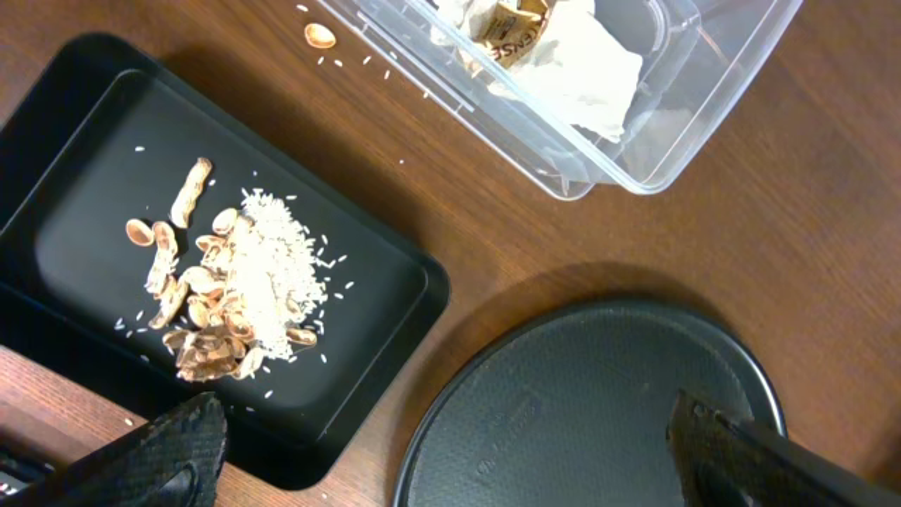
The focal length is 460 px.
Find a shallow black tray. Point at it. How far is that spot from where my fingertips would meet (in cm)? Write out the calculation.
Where the fingertips would meet: pixel (447, 416), depth ≈ 9.5 cm
Shallow black tray: pixel (107, 104), depth ≈ 29.4 cm
Ahead = object depth − fingertip depth = 29.4 − 9.5 = 19.9 cm
Right of the fingertips ≈ -22.3 cm
Down from the fingertips ≈ -13.1 cm
Straight-line distance = √(ahead² + right² + down²) = √(19.9² + (-22.3)² + (-13.1)²) = 32.6 cm
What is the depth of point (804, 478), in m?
0.061
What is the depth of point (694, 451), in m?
0.086
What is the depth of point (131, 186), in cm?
30.2
